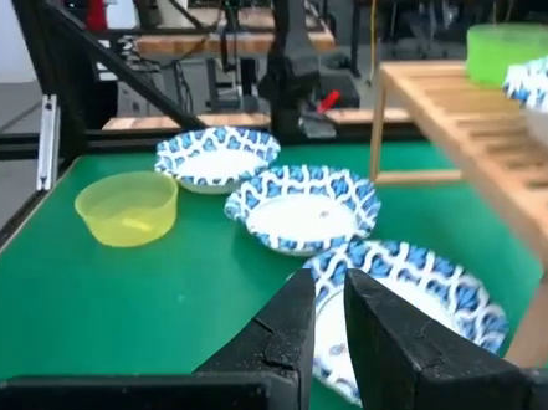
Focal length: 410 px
Does the yellow plastic bowl located at (124, 206) fall inside the left half of the frame?
A: no
B: yes
B: yes
If I poke the yellow plastic bowl located at (124, 206) on its right side, will it slide toward the centre of the photo?
A: yes
B: no
B: no
